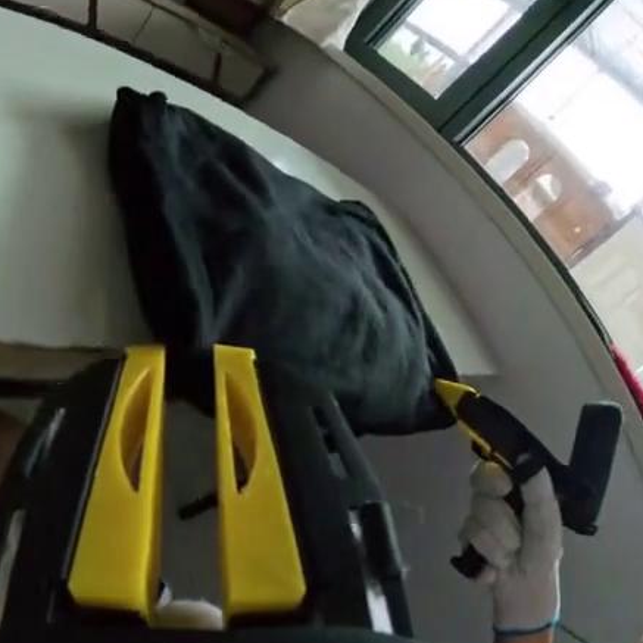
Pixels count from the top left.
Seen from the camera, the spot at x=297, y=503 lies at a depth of 7 centimetres.
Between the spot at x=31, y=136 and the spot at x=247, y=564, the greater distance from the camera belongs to the spot at x=31, y=136.
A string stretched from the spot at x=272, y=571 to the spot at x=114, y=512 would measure 3 centimetres.
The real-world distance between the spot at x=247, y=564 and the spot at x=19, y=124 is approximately 32 centimetres.
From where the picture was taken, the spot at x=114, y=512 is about 6 centimetres away.
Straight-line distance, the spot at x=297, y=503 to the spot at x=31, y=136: 30 centimetres.
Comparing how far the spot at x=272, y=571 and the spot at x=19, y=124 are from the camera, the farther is the spot at x=19, y=124.
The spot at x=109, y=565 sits 5 centimetres from the camera.
